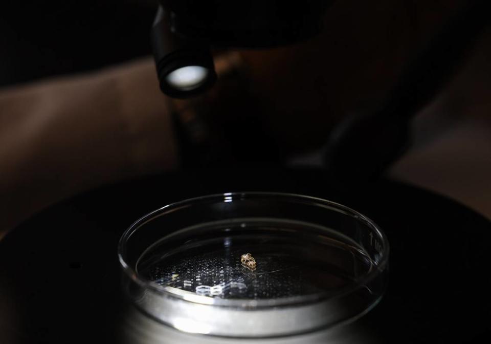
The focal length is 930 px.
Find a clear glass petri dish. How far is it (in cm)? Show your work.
Pixel: (261, 291)
Edges: (122, 264), (386, 264)
Size in the image = 386 - 122 = 264 px
Real size ≈ 9.7 cm
Depth = focal length · real size / size in the image = 930 · 9.7 / 264 = 34.2 cm
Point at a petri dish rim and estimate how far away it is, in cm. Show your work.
Pixel: (250, 302)
Edges: (117, 257), (387, 251)
Size in the image = √((387 - 117)² + (257 - 251)²) = 270 px
Real size ≈ 9.1 cm
Depth = focal length · real size / size in the image = 930 · 9.1 / 270 = 31.3 cm
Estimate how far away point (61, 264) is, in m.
0.35
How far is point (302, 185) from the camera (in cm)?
41.9
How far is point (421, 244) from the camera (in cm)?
35.6
